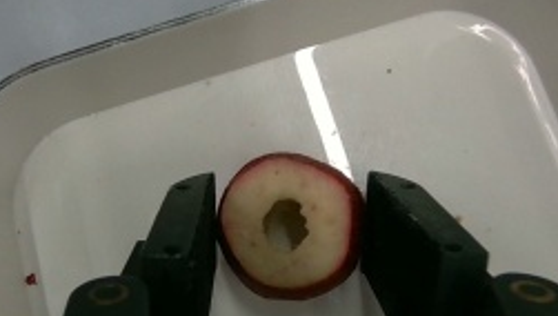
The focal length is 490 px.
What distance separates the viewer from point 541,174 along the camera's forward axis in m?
0.117

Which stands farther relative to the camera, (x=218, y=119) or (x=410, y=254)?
(x=218, y=119)

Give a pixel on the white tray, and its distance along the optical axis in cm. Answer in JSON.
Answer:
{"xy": [494, 36], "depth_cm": 12.5}

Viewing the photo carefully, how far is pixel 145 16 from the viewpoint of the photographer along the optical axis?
13.0 cm

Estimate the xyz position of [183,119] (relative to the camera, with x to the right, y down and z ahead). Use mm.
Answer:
(-24, -10, 121)

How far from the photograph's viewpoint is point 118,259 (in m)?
0.113

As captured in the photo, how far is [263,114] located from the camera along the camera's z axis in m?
0.121

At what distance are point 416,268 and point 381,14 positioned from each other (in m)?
0.073

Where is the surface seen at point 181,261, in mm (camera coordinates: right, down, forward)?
(-14, 15, 67)

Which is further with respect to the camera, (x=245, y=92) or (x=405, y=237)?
(x=245, y=92)

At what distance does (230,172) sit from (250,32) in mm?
34

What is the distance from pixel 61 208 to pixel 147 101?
3.4cm

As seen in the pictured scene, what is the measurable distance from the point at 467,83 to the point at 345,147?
0.034 meters

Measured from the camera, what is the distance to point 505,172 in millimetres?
117

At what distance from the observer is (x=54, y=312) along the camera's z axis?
0.362 ft

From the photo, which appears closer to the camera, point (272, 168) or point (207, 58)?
point (272, 168)

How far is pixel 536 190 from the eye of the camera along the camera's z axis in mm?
116

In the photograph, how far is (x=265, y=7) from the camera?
113mm
